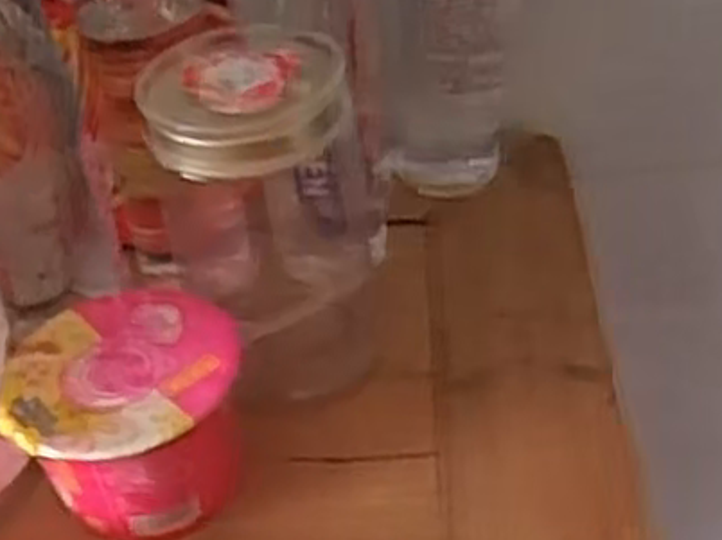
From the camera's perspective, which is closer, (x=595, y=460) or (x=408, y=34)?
(x=595, y=460)

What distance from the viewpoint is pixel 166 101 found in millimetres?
498

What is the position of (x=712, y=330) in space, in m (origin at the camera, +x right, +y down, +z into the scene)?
(0.237, 0.041, 0.835)

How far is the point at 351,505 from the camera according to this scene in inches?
20.60

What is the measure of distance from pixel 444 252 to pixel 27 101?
231 millimetres

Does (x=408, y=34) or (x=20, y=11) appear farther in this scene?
(x=408, y=34)

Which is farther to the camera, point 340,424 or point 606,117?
point 606,117

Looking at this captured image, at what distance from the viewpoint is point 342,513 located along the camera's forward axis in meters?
0.520

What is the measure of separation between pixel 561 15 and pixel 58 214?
0.306 metres

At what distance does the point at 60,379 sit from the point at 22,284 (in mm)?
87

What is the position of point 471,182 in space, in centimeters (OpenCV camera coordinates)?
(6.2, -4.9, 69.0)

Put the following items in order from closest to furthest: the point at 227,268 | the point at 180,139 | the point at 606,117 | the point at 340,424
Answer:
the point at 180,139 → the point at 340,424 → the point at 227,268 → the point at 606,117

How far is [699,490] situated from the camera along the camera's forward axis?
905mm

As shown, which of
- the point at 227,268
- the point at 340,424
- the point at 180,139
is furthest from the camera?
the point at 227,268

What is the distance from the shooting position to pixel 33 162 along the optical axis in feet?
1.746

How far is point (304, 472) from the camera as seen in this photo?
1.771ft

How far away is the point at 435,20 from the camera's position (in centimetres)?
64.9

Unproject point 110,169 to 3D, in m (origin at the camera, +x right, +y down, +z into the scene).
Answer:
(-0.130, -0.052, 0.635)

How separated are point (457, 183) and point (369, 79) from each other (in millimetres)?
78

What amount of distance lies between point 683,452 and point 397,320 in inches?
14.61

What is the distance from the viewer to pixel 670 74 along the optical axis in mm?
730

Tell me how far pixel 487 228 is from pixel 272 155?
201 millimetres

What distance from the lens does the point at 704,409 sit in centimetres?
86.9
